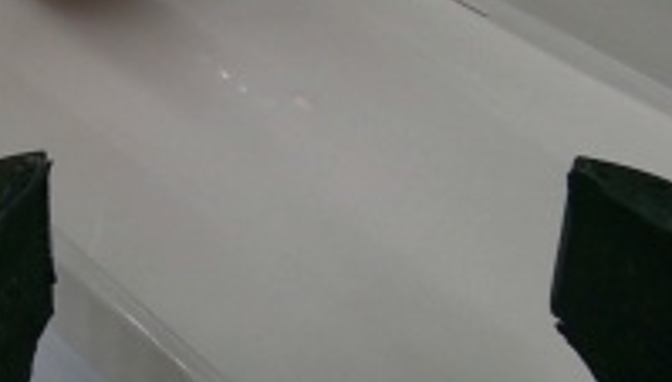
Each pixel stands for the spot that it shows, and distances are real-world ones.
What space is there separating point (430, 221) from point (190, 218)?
2.49 inches

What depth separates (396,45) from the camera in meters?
0.248

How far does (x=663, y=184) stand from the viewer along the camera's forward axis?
0.302 ft

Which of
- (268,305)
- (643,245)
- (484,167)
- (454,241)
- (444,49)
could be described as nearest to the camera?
(643,245)

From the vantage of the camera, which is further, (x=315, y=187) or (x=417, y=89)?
(x=417, y=89)

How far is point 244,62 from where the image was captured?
226 millimetres

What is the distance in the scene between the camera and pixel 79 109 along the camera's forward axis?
199 mm

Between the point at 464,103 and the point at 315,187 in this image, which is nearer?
the point at 315,187

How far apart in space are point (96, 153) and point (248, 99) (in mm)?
49

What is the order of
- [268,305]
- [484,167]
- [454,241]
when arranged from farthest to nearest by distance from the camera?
[484,167] > [454,241] > [268,305]

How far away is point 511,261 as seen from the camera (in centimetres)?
19.8

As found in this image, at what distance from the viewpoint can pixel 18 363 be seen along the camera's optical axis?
8.3 cm

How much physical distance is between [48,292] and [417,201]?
12.7 centimetres

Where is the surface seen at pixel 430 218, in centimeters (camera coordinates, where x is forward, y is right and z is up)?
(20.2, 2.4, -0.7)

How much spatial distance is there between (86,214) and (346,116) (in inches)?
3.25

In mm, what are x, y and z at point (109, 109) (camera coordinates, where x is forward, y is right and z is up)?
(201, -64, 23)

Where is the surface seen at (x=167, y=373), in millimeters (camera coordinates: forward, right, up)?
(122, -28, -30)

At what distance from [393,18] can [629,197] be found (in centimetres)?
18.0

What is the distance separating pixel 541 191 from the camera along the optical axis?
0.713 feet

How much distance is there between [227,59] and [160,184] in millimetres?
55

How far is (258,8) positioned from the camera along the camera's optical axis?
9.68 inches

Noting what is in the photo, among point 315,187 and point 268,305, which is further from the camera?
point 315,187

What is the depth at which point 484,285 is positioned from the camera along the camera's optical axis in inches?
7.51
